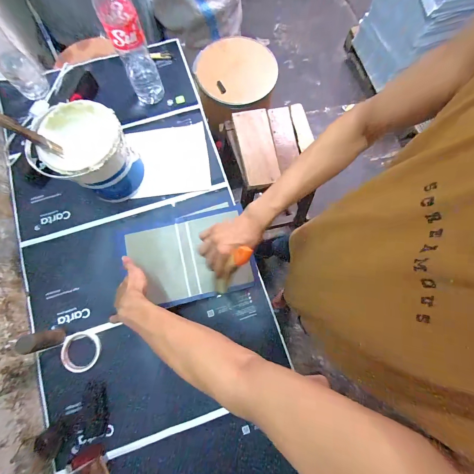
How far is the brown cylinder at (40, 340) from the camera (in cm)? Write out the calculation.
Opposite edges: (14, 347), (66, 335)
Actual size: about 12.8 cm
Size in pixels = sqrt((66 - 14)^2 + (347 - 335)^2) = 53 px
Focal length: about 240 px
Distance = focal length * actual size / size in pixels = 240 * 12.8 / 53 = 58.0 cm
